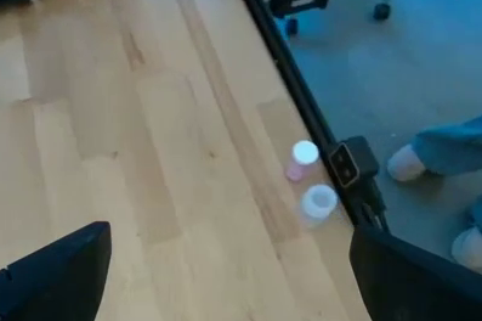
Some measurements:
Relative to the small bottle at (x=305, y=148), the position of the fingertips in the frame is lower.
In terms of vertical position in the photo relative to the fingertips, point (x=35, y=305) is further down.
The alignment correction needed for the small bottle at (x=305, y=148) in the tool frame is 0.105 m to the right and 0.062 m down.
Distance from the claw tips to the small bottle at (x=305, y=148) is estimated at 0.332 m.
